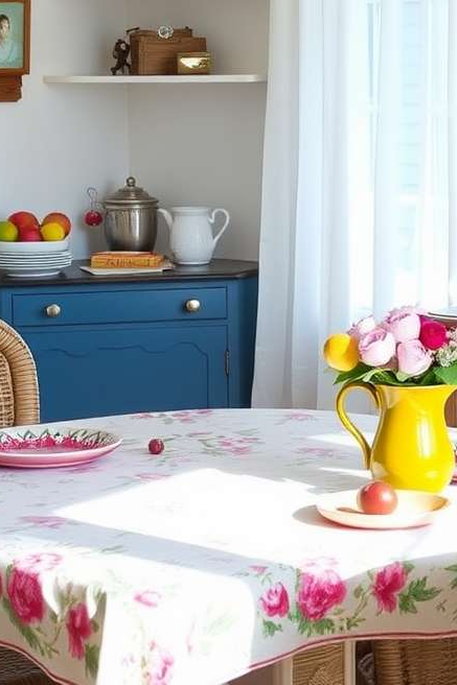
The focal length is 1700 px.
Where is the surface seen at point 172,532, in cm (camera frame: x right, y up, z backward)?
(-8, -26, -239)

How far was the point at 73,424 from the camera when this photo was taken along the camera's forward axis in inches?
123

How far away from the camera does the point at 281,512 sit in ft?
8.20

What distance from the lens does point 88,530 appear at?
2.41 m

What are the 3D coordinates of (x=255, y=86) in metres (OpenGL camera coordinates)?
(0.08, 0.80, -5.25)

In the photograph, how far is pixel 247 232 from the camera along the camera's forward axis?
5329mm

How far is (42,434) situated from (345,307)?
6.58 ft

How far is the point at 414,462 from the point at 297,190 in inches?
98.5

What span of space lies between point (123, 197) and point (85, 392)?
2.25 feet

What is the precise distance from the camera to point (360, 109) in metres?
4.83

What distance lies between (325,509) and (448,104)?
2.39 metres

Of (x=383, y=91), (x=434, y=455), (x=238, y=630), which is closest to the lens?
(x=238, y=630)

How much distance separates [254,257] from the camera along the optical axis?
210 inches

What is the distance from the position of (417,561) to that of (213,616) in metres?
0.30

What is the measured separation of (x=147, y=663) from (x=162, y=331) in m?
2.93

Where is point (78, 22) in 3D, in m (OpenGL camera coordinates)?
(-0.48, 1.02, -5.40)

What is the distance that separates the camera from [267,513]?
2.49m

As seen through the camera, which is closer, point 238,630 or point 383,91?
point 238,630

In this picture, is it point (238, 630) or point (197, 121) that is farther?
point (197, 121)

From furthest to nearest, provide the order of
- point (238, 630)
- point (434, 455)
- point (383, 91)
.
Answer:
point (383, 91), point (434, 455), point (238, 630)

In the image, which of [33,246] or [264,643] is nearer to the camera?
[264,643]

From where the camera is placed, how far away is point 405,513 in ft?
8.05

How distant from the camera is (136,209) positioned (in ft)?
17.2
